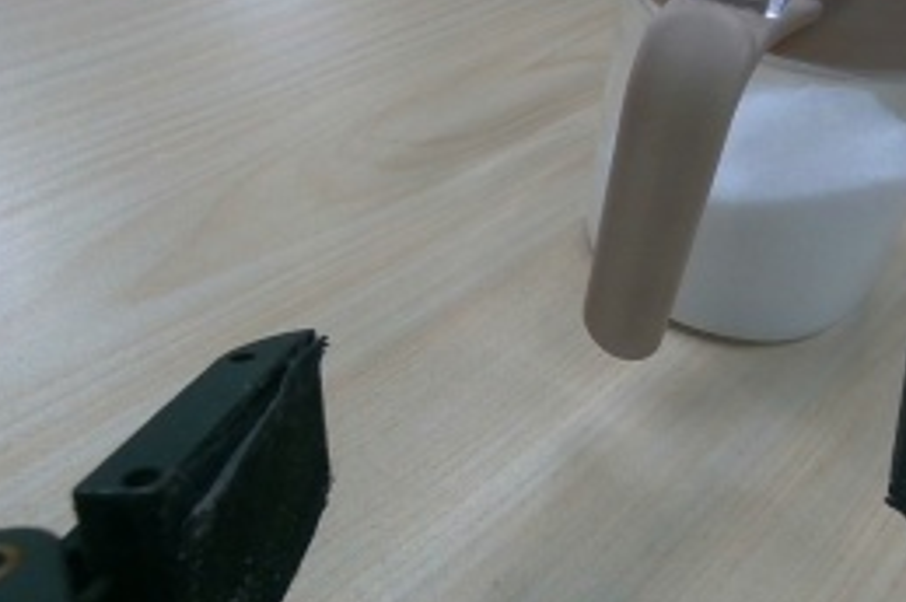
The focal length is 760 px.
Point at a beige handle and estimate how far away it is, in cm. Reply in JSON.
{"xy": [704, 43], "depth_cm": 11.6}
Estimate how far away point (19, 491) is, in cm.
14.9
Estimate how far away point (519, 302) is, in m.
0.20
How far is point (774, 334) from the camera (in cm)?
18.8
